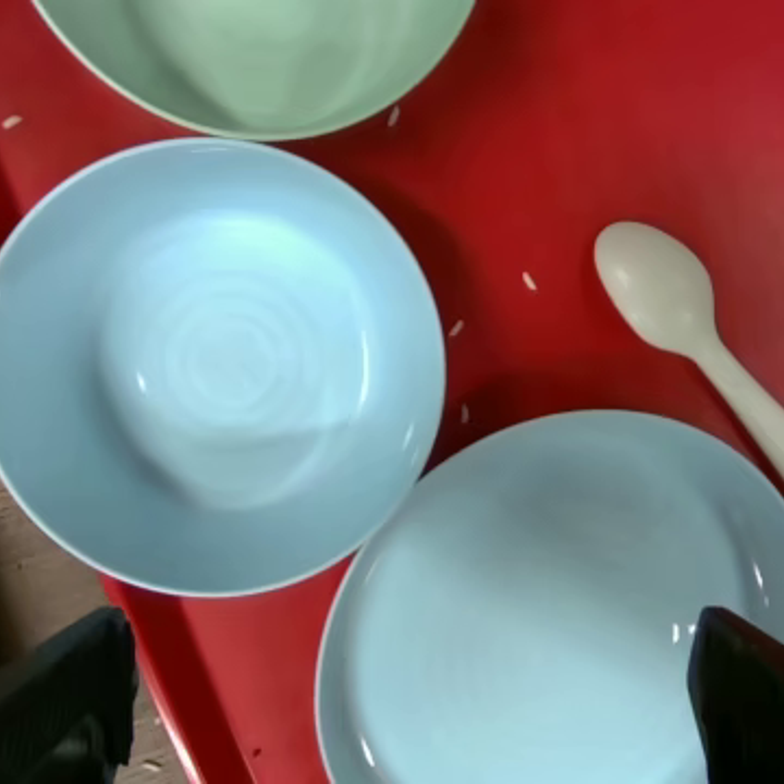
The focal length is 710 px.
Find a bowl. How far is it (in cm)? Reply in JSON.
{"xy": [207, 334], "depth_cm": 22.4}
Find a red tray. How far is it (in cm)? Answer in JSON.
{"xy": [682, 116], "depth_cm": 24.4}
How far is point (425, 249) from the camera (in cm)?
23.4
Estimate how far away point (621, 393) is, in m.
0.253
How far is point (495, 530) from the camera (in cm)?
25.0
